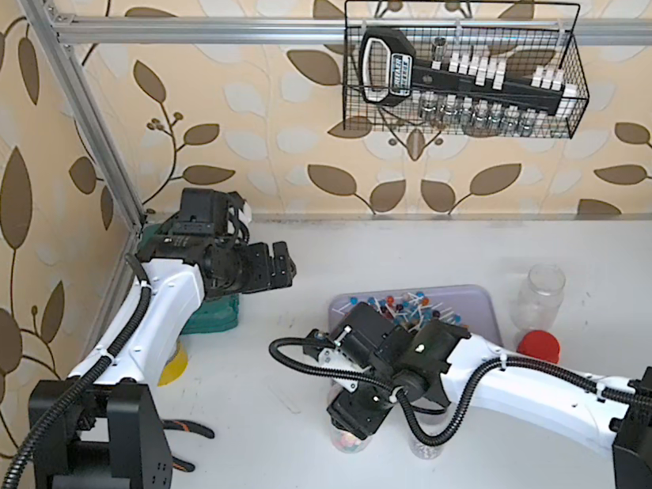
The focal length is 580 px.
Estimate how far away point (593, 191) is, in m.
1.203
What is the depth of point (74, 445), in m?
0.502
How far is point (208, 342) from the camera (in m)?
1.044
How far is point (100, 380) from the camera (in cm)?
48.3
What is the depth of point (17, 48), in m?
0.888
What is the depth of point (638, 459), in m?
0.463
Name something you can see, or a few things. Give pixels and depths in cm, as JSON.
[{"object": "black socket set rail", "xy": [388, 72], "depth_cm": 87.6}]
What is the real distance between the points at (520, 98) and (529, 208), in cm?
43.2
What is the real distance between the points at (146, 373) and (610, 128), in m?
0.936
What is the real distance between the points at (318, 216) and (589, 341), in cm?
59.8
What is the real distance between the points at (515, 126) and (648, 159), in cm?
40.2
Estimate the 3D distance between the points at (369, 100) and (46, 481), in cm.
68.7
